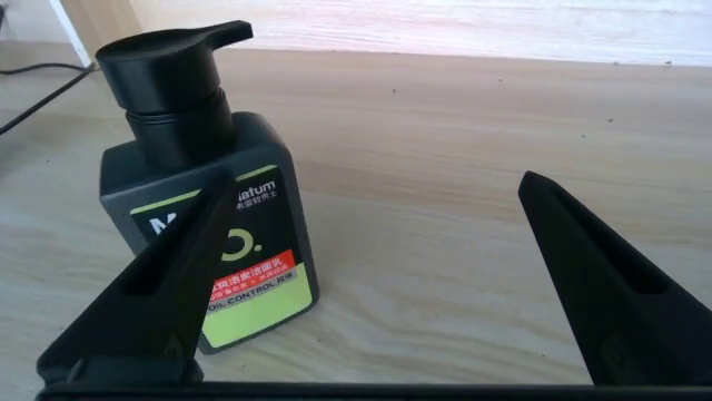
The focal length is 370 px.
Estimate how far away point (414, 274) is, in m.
0.209
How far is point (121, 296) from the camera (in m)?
0.076
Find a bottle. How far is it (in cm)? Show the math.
Pixel: (196, 143)
Edge pixels: (109, 214), (291, 158)
Size in the image = √((291 - 109)² + (214 - 158)²) = 190 px
Real size ≈ 6.5 cm
Distance = focal length · real size / size in the image = 370 · 6.5 / 190 = 12.7 cm
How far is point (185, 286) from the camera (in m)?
0.086
